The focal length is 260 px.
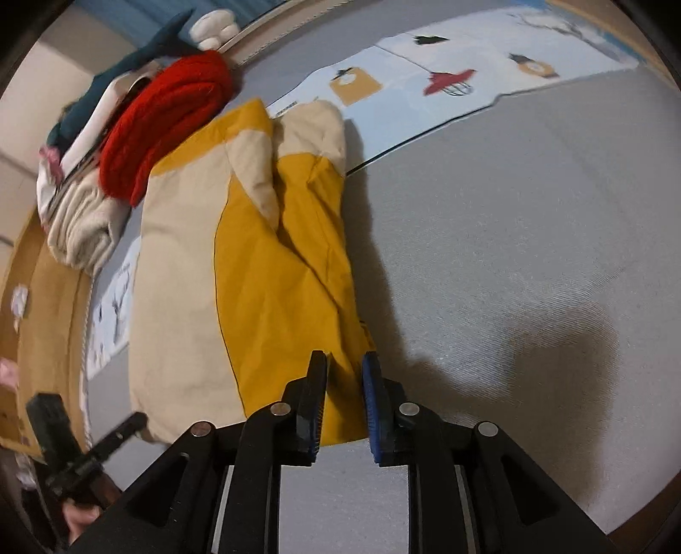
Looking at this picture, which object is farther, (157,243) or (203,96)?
(203,96)

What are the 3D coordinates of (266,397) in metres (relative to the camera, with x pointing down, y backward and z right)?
(0.068, -0.151, -0.047)

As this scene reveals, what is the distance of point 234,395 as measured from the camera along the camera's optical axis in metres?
0.16

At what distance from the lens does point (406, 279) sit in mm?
187

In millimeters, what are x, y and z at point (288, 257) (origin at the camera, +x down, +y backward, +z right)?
(-21, -170, -35)

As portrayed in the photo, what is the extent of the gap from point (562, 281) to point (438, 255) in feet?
0.31

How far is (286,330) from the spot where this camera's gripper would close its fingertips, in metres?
0.04

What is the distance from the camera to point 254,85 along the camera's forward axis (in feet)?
1.75

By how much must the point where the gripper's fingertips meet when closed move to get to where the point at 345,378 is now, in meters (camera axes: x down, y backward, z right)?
(0.011, -0.007, 0.001)

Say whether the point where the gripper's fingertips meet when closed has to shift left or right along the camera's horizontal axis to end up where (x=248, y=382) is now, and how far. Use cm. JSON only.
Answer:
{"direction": "left", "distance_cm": 6.2}

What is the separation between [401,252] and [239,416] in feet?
0.56

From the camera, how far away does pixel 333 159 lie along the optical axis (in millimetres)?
212

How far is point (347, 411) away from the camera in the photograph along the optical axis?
0.13m

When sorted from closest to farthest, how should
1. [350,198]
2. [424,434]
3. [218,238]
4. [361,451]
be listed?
[424,434] → [361,451] → [218,238] → [350,198]

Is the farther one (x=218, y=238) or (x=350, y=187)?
(x=350, y=187)

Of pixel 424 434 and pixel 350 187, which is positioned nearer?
pixel 424 434

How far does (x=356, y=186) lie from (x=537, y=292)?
182mm

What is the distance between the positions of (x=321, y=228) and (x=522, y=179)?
16.6cm

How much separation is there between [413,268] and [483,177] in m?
0.10

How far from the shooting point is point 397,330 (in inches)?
7.07

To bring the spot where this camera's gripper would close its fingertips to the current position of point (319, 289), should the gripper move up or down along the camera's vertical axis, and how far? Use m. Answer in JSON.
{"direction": "up", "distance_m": 0.036}

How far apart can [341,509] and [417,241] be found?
0.22 meters

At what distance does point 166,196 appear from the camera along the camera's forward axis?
25.3 cm

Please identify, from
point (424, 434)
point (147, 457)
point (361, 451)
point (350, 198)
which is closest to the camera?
point (424, 434)

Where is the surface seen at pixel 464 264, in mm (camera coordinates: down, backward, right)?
(-18, -169, 86)

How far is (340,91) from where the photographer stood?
0.31 m

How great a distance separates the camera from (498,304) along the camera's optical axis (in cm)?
15.0
